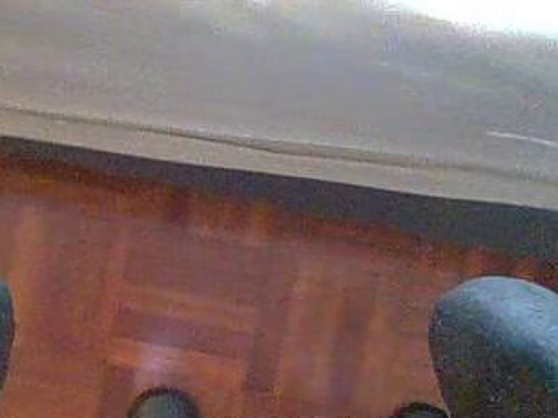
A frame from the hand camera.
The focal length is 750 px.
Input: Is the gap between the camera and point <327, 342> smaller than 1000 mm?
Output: Yes.
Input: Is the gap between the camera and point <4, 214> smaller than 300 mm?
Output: No.
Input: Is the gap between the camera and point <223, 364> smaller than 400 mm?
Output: No.
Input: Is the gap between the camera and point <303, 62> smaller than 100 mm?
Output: No.
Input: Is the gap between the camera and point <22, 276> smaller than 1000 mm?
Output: Yes.
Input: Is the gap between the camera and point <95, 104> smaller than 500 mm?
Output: Yes.
